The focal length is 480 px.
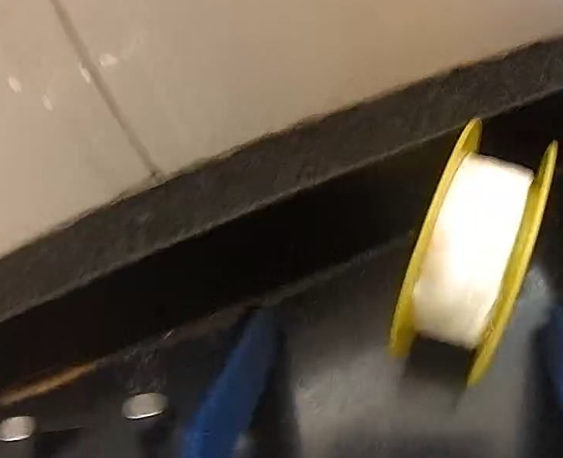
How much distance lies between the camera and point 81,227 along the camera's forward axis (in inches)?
4.53

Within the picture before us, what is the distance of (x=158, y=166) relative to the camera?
0.111m

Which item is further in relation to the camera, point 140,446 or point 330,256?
point 330,256

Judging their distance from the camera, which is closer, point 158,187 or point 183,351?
point 158,187

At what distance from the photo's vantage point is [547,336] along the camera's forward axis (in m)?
0.107

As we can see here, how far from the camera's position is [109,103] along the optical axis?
0.092m

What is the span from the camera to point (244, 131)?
0.363 feet

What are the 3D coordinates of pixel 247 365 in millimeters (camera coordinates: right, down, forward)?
(-9, 31, 108)

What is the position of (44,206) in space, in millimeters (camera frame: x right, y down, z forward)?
(-59, -4, 108)

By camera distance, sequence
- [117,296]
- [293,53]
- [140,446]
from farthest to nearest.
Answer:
[117,296], [293,53], [140,446]

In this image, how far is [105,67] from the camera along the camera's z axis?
0.085 meters

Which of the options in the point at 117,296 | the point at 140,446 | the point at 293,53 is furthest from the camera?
the point at 117,296

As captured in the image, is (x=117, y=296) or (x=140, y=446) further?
(x=117, y=296)

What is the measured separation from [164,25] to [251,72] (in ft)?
0.075

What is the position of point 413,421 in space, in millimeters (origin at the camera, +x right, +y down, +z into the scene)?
(31, 50, 112)

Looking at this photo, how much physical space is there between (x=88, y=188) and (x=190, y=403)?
0.055 metres

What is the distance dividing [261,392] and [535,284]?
8.1 cm

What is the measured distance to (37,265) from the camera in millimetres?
114

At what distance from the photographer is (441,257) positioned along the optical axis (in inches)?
3.20

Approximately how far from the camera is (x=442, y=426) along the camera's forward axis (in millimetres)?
109

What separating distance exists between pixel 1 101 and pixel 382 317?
10.7cm

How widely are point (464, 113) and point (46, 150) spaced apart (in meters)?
0.098

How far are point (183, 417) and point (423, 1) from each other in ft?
0.323
